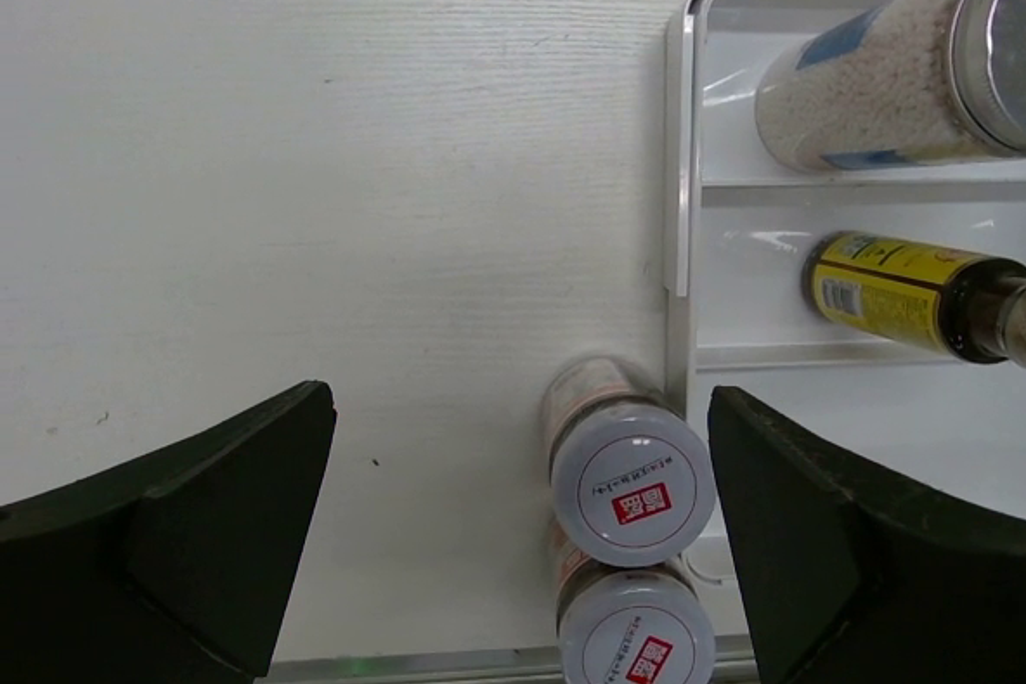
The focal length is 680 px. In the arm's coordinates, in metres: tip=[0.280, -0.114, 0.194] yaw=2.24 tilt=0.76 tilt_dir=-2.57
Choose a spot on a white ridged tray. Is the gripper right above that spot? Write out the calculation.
White ridged tray: at (1011, 438)
Going straight down, the gripper lands at: (501, 307)
Offset right in the picture ≈ 0.265 m
Offset up in the picture ≈ -0.072 m
Picture right, in the arm's axes = (cos(yaw), sin(yaw)) = (cos(2.24), sin(2.24)) = (-0.620, 0.784)
Picture up, in the arm's axes = (-sin(yaw), cos(yaw)) = (-0.784, -0.620)
Move = offset right × picture right + offset up × picture up = 0.265 × (-0.620, 0.784) + (-0.072) × (-0.784, -0.620) = (-0.108, 0.252) m
New position = tip + move = (0.280, -0.114) + (-0.108, 0.252) = (0.172, 0.138) m
Distance to move = √((-0.108)² + 0.252²) = 0.274 m
Lined up (within 0.02 m)? 0.274 ≥ 0.02, so no
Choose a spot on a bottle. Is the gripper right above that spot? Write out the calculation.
Bottle: at (967, 307)
Going straight down, the gripper lands at: (501, 307)
Offset right in the picture ≈ 0.150 m
Offset up in the picture ≈ 0.011 m
Picture right, in the arm's axes = (cos(yaw), sin(yaw)) = (cos(2.24), sin(2.24)) = (-0.620, 0.784)
Picture up, in the arm's axes = (-sin(yaw), cos(yaw)) = (-0.784, -0.620)
Move = offset right × picture right + offset up × picture up = 0.150 × (-0.620, 0.784) + 0.011 × (-0.784, -0.620) = (-0.102, 0.111) m
New position = tip + move = (0.280, -0.114) + (-0.102, 0.111) = (0.178, -0.003) m
Distance to move = √((-0.102)² + 0.111²) = 0.151 m
Lined up (within 0.02 m)? 0.151 ≥ 0.02, so no
